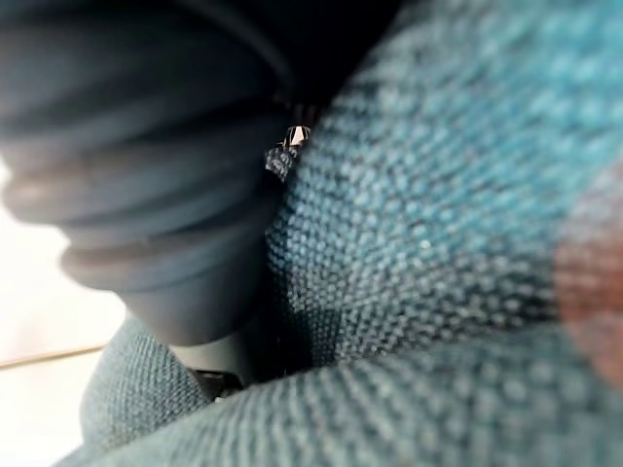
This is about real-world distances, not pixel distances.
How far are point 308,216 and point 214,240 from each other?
0.020m

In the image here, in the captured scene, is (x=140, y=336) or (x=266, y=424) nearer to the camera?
(x=266, y=424)

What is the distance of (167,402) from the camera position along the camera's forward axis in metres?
0.076

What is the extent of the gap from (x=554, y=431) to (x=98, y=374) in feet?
0.355

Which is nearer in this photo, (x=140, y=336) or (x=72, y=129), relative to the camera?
(x=72, y=129)

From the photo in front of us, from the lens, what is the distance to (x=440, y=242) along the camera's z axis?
0.052 metres

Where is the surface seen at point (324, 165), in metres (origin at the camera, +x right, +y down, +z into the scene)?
(0.004, -0.016, 0.061)

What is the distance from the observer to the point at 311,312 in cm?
6.6

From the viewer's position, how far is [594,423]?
0.119 ft

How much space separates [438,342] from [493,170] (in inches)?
1.22

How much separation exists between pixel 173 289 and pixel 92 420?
6.0cm

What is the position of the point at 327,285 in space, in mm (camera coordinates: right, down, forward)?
(5, 9, 63)

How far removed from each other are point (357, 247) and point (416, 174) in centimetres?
1.7

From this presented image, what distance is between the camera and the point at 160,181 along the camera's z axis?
0.048m

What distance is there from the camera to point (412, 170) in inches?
2.03

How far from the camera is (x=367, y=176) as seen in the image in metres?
0.055

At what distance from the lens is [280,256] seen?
6.7cm

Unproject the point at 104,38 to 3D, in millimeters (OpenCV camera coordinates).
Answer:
(-26, -27, 38)

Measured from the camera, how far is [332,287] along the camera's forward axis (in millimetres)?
62

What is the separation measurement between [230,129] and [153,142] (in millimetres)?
13

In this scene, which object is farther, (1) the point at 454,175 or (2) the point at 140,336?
(2) the point at 140,336
